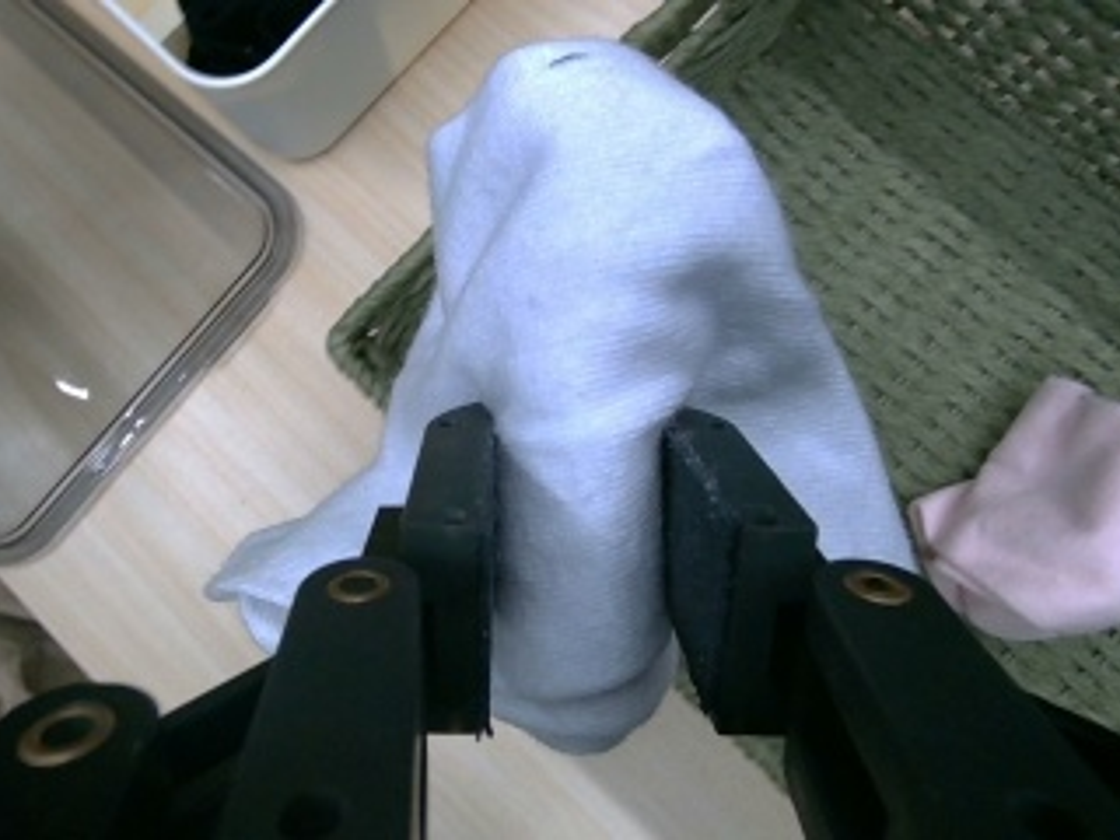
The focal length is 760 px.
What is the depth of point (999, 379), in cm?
30.1
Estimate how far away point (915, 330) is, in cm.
30.5
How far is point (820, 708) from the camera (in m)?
0.069
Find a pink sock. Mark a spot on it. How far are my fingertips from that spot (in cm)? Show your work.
Where the fingertips would meet: pixel (569, 463), depth ~ 11.2 cm
Pink sock: pixel (1062, 509), depth ~ 25.4 cm
Forward = object depth - fingertip depth = 25.4 - 11.2 = 14.2 cm
Right of the fingertips ~ 17.7 cm
Down from the fingertips ~ 2.4 cm
Straight-line distance = sqrt(forward**2 + right**2 + down**2) = sqrt(14.2**2 + 17.7**2 + 2.4**2) = 22.8 cm
